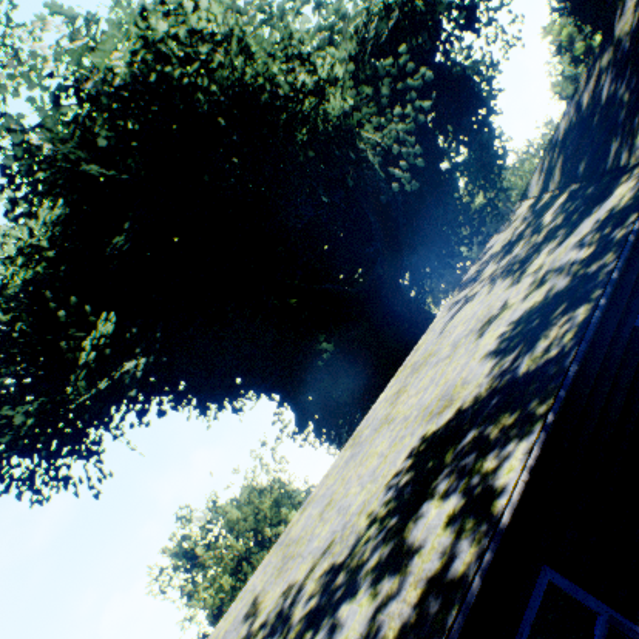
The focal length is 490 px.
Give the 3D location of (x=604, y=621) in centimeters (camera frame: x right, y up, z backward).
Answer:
(299, -317, -474)

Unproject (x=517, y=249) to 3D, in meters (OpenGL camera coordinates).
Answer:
(4.61, 1.62, -10.92)

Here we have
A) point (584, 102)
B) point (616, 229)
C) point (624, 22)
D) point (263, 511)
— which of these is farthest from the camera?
point (263, 511)

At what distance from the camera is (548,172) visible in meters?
13.3

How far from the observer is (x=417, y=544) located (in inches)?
195

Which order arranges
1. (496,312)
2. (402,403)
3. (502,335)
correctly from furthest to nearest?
1. (402,403)
2. (496,312)
3. (502,335)

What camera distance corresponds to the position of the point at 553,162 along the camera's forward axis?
42.8ft

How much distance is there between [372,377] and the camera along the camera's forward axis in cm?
2230

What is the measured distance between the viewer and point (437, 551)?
14.8ft

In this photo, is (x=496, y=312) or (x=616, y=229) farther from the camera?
(x=496, y=312)

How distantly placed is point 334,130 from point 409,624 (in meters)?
14.9

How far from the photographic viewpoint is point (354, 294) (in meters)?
21.9

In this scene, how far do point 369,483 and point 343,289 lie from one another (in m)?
14.1

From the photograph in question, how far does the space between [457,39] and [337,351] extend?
1477 centimetres

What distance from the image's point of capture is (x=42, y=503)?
1946 cm

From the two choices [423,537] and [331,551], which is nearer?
[423,537]

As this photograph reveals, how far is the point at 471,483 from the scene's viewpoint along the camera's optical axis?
488 centimetres

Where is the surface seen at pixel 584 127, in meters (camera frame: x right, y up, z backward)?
(6.38, 4.62, -11.22)

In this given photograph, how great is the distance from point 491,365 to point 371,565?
3.18 m

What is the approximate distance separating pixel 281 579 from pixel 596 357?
5.95m

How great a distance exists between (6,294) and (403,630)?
60.8ft

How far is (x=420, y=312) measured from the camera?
23.5 m

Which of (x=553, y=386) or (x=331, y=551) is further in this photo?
(x=331, y=551)
